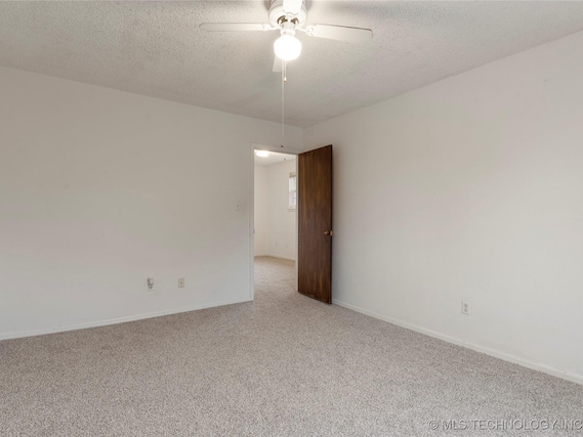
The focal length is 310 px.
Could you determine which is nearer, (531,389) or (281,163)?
(531,389)

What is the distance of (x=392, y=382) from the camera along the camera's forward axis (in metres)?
2.20

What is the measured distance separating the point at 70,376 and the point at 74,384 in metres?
0.15

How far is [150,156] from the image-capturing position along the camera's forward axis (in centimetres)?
353

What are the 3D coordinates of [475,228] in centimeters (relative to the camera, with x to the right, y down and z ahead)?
(162, 9, 277)

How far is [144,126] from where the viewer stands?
3.49 metres

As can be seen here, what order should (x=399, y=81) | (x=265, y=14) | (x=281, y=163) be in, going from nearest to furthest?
(x=265, y=14) → (x=399, y=81) → (x=281, y=163)

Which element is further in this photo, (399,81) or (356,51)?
(399,81)

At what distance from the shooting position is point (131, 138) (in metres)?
3.42

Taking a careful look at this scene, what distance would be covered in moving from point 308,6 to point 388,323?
303cm

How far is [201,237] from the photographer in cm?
388

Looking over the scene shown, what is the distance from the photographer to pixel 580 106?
222 cm

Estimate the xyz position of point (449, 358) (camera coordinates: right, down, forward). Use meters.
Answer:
(1.29, 1.15, 2.58)

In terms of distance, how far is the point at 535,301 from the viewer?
243cm

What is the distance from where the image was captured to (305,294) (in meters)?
4.55

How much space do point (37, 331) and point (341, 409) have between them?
2932 mm

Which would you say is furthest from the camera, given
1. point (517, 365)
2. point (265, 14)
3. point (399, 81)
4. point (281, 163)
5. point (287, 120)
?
point (281, 163)

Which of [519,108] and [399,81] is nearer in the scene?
[519,108]

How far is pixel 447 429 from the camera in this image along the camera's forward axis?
5.63 feet

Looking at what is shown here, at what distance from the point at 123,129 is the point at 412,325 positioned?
371 centimetres

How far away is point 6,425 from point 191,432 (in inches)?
40.0

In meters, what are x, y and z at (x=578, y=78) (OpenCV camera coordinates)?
(2.01, -0.99, 2.23)

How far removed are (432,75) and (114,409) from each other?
3.57 m
